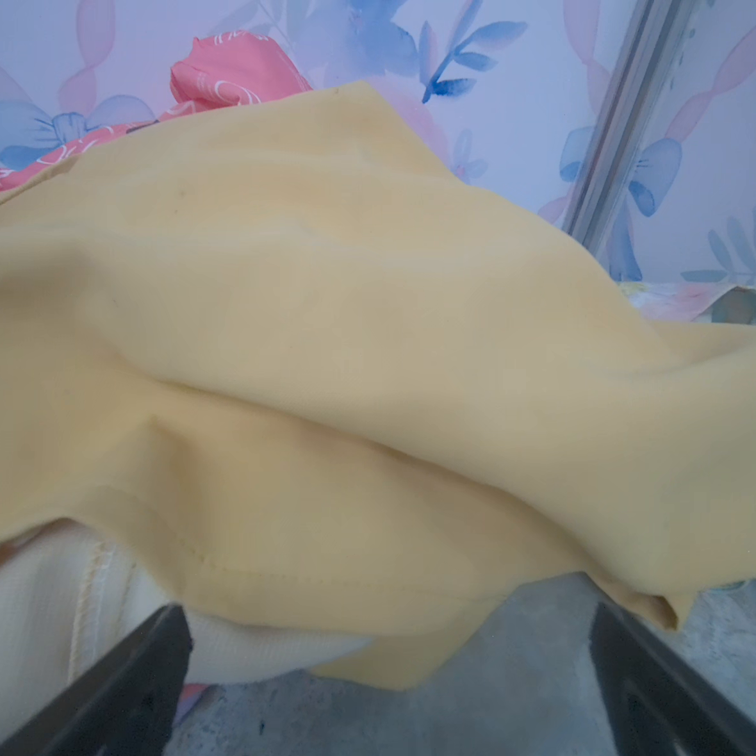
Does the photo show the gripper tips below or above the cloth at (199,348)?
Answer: below
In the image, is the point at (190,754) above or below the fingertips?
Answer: below
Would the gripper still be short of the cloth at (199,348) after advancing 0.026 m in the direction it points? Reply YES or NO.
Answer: YES
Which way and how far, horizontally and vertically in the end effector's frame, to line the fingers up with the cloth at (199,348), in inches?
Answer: left 2.0 in / up 1.7 in
